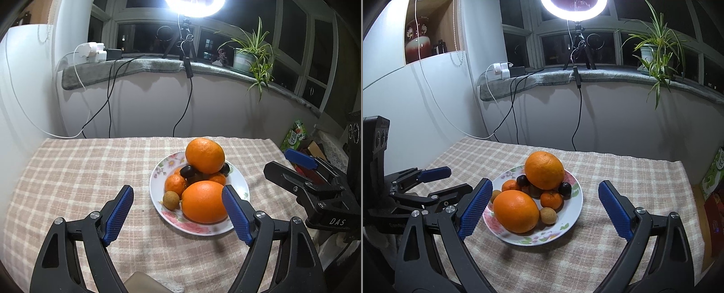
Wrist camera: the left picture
Estimate, in the real 3D scene, the distance from the floral plate at 241,187 to pixel 156,262. Use centimeters. No need to be exact.
Looks like 20cm.

Estimate, in the real 3D scene, the distance from the small tangerine at 174,184 to the checked tablecloth at 79,171. Use centimeters. No need to be exact.
Looks like 21cm.

Estimate, in the real 3D scene, the distance from the dark plum at 187,171 to the tan longan at 171,198. Use centimeters. No need to be exact.
Looks like 6cm.

Estimate, in the real 3D scene, the distance from pixel 294,154 to pixel 190,205. Use centimeters. No need to be exact.
Looks like 17cm.

Estimate, in the real 3D scene, the distance from pixel 273,135 to pixel 87,133. Use centimeters. No need to be exact.
Looks like 94cm.

